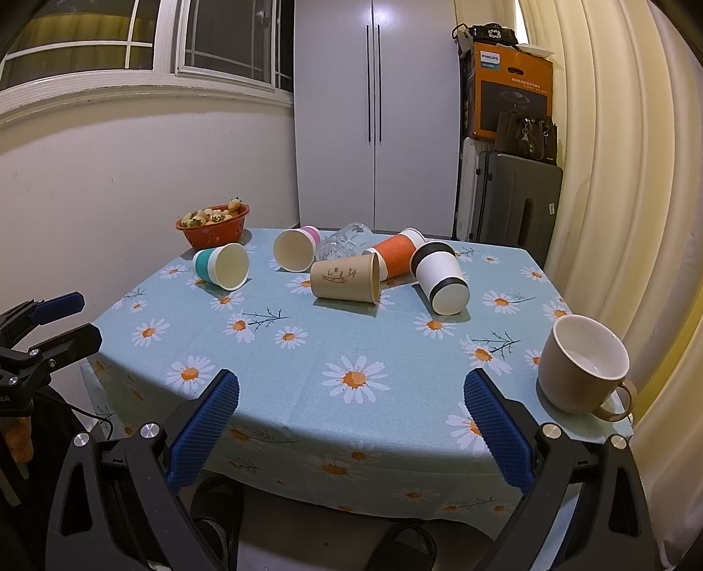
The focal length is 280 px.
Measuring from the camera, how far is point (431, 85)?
4.208 feet

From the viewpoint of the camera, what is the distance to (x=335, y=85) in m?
1.391

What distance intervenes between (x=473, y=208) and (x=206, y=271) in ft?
4.538

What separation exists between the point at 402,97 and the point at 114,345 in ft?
5.651

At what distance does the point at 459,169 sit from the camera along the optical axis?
1.510 metres

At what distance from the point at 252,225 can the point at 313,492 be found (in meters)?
1.311

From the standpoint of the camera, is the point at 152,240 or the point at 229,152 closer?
the point at 152,240

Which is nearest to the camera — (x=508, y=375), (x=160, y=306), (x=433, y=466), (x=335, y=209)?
(x=433, y=466)

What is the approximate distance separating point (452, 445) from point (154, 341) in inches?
15.09

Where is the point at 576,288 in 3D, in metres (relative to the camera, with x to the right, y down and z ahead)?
(0.944, 0.001, 0.899)

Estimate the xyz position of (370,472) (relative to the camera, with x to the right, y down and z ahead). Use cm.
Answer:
(1.9, 17.9, 22.7)

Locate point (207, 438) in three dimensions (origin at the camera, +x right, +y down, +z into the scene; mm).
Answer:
(-50, 53, 77)

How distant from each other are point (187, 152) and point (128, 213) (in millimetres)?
340

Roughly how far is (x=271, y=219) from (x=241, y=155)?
478 millimetres

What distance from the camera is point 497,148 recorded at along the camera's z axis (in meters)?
1.083

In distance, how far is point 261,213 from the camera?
1.445 m

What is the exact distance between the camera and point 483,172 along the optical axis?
1163 mm

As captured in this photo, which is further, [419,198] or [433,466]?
[419,198]

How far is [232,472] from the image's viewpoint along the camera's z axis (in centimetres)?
33.8

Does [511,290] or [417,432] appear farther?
[511,290]

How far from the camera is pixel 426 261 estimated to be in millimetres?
383

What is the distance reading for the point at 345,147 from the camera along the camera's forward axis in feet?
5.209

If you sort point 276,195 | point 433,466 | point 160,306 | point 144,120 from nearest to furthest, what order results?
point 433,466, point 160,306, point 144,120, point 276,195
